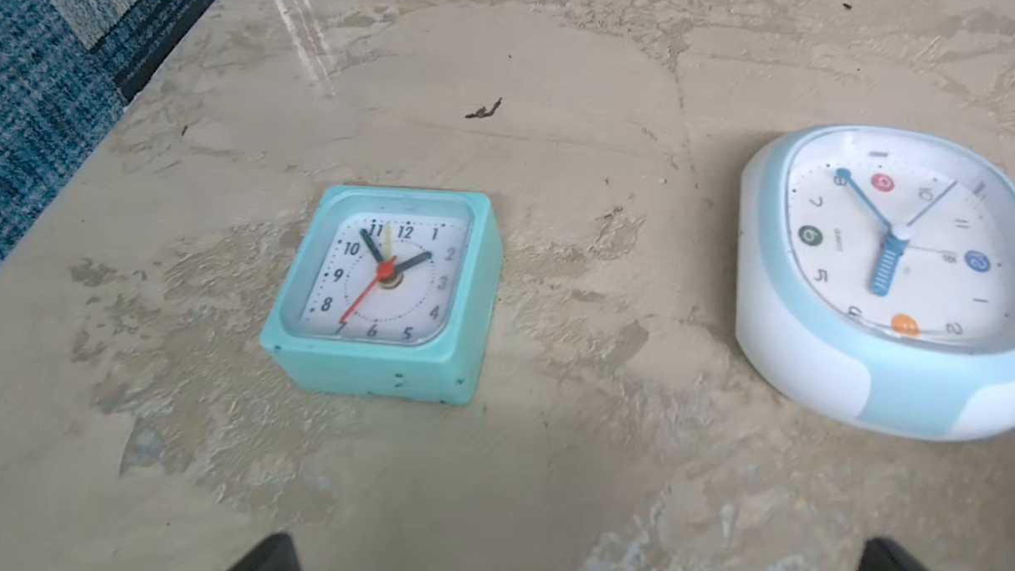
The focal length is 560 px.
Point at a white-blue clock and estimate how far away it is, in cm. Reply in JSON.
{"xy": [900, 306], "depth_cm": 16.3}
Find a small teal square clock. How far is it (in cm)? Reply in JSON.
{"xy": [387, 295], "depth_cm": 16.8}
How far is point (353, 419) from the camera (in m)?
0.18
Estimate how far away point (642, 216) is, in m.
0.22
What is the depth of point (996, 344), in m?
0.15
